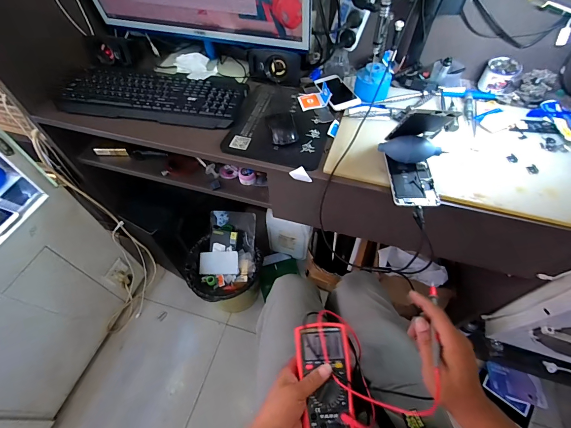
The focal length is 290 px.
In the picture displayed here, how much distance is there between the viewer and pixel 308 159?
58.1 centimetres

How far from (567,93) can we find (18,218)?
1338 millimetres

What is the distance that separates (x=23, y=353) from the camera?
0.807 metres

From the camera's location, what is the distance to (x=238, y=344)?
1.048m

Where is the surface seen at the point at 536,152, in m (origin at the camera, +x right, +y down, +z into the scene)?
(0.479, -0.118, 0.560)

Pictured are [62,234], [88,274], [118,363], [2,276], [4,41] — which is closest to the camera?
[4,41]

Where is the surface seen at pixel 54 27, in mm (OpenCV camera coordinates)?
(-528, -426, 670)

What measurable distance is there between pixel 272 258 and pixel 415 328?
88.0cm

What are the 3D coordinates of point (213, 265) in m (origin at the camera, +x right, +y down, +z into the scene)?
(-0.261, 0.186, 1.058)

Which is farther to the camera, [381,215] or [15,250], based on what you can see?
[15,250]

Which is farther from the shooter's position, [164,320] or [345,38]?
[164,320]

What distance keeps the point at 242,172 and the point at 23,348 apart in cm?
77.9

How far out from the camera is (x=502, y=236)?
550mm

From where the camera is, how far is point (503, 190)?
525mm

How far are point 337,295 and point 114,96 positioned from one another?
0.704 m

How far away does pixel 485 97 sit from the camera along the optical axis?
0.655 m

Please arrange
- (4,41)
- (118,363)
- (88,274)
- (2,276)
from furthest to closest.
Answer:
(118,363) > (88,274) > (2,276) > (4,41)

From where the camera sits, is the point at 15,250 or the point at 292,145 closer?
the point at 292,145

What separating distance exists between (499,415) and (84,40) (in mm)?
1111

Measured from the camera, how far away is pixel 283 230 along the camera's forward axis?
113.1 cm

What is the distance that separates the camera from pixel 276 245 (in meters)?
1.254

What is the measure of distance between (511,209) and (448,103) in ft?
0.927

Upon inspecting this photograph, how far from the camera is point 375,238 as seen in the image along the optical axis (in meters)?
0.662
